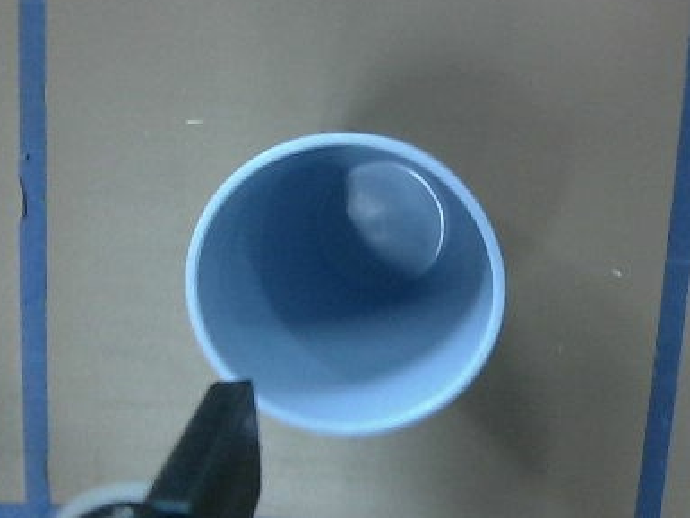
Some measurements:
- For the log: distance between the surface at (8,307) and the cup located at (370,310), in millimeters?
- Approximately 143 millimetres
- Could you work out the distance between the surface at (52,99) and the surface at (518,6), in millimeters?
- Approximately 173 millimetres
- Compute the depth of the cup located at (370,310) in camera coordinates. Use millimeters.
- Approximately 295 millimetres
- How far away from the viewer does the surface at (635,63) sit, in millimeters?
- Approximately 286 millimetres
